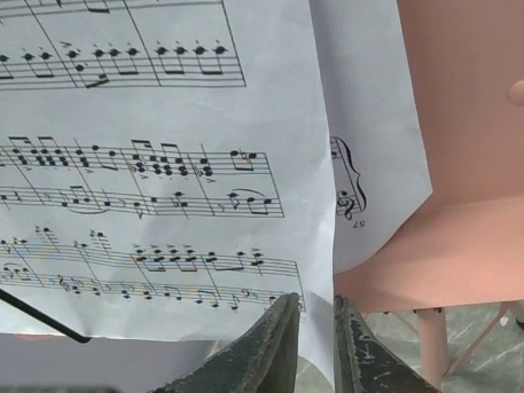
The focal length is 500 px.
Prompt: Tell me: which way should the gripper move sideways to avoid the white page at (375, 142), left or right?
Response: left

Prompt: Does 0.6 inches of forward motion undershoot the white page at (375, 142), in terms of where the gripper's fingertips end up?
Response: yes

